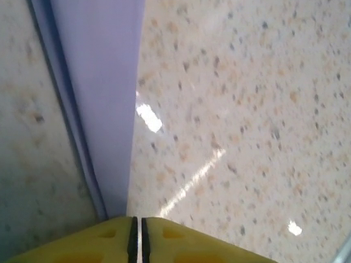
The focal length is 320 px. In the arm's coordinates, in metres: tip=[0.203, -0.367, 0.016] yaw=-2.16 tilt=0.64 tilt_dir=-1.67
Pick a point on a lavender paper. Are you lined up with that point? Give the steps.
Lavender paper: pixel (96, 44)
Going straight down, the gripper lands at: (130, 224)
Offset right in the picture ≈ -0.012 m
Offset up in the picture ≈ 0.054 m
Picture right, in the arm's axes = (cos(yaw), sin(yaw)) = (cos(-2.16), sin(-2.16)) = (-0.556, -0.831)
Picture up, in the arm's axes = (-sin(yaw), cos(yaw)) = (0.831, -0.556)
Move = offset right × picture right + offset up × picture up = -0.012 × (-0.556, -0.831) + 0.054 × (0.831, -0.556) = (0.052, -0.020) m
Goal = tip + move = (0.203, -0.367) + (0.052, -0.020) = (0.255, -0.387) m
Length of the move = √(0.052² + (-0.020)²) = 0.056 m
Lined up (within 0.02 m)? 0.056 ≥ 0.02, so no
